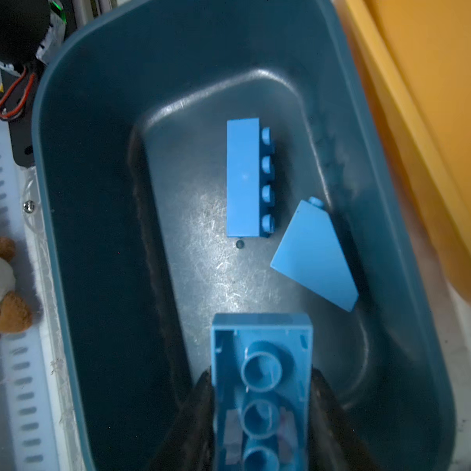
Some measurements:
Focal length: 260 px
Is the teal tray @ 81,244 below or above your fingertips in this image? The teal tray @ 81,244 appears above the fingertips in the image.
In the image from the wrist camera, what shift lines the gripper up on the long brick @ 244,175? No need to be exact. Correction is 10 mm to the left and 48 mm up.
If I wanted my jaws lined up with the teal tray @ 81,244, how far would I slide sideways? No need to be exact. 101 mm to the left, approximately.
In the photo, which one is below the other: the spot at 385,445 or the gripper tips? In the photo, the spot at 385,445 is below the gripper tips.
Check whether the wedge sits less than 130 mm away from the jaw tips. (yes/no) yes
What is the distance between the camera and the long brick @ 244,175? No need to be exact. Close to 150 mm.
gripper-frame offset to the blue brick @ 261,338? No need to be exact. Estimate: 0 mm to the left, 22 mm up and 1 mm back.
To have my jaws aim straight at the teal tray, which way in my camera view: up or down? Up, toward the teal tray.
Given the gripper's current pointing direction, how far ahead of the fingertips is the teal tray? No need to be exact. 66 mm along the approach axis.
